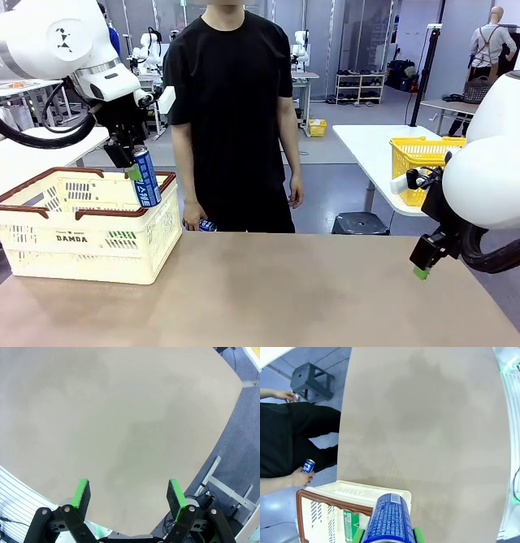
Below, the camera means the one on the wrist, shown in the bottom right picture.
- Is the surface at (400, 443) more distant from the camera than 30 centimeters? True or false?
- true
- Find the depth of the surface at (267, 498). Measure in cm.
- 143.2 centimeters
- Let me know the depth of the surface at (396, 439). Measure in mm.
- 447 millimeters
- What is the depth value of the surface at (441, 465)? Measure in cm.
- 44.1 centimeters
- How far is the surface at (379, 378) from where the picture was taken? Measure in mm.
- 411 millimeters
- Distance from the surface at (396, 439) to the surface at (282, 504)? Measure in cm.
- 179.6 centimeters
